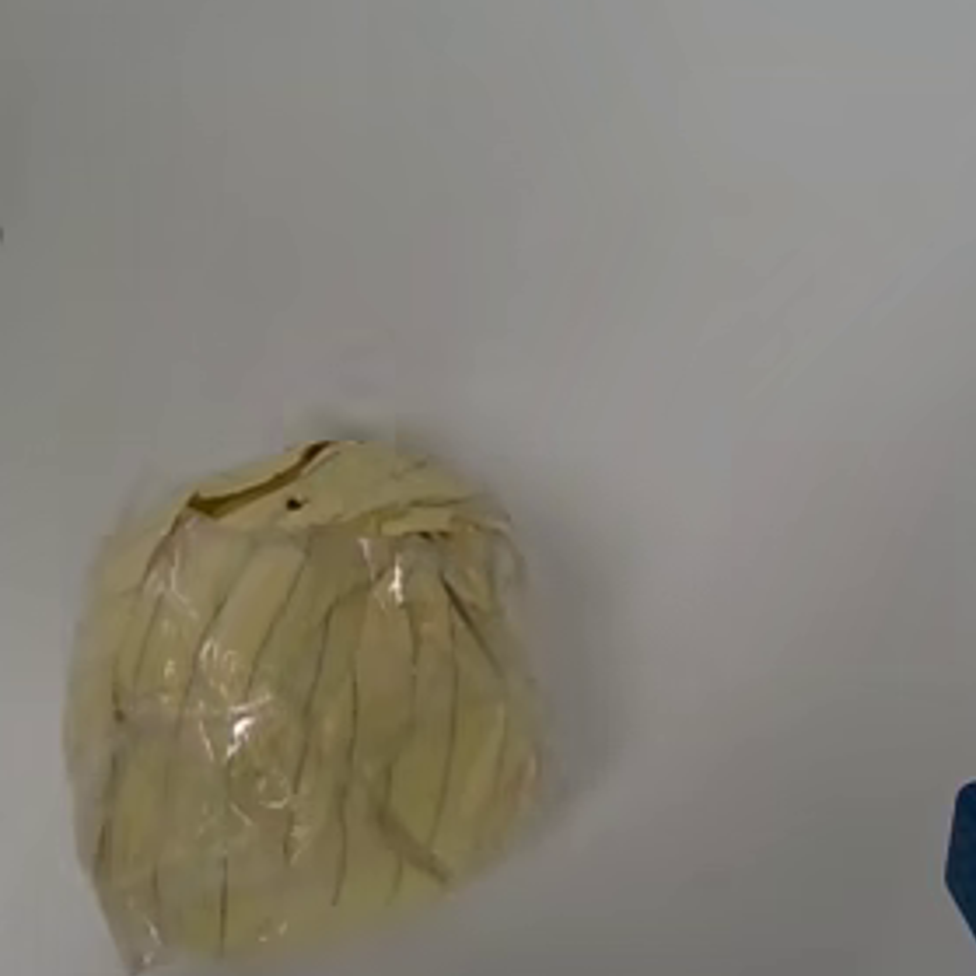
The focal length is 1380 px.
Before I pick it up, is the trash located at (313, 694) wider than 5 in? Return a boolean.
False
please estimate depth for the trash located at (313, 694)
6.0 in.
